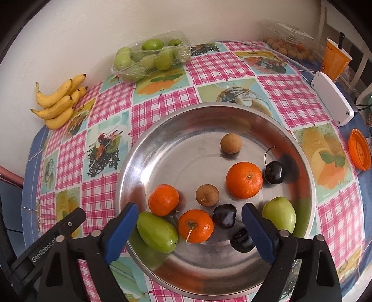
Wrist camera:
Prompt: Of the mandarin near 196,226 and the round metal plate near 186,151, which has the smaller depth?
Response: mandarin

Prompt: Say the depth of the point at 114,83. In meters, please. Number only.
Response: 0.306

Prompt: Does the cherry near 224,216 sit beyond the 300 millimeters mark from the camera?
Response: No

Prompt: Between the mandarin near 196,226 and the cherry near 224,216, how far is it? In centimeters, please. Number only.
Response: 3.2

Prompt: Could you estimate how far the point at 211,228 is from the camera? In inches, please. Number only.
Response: 5.2

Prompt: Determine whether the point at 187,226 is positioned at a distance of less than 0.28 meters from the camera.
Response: Yes

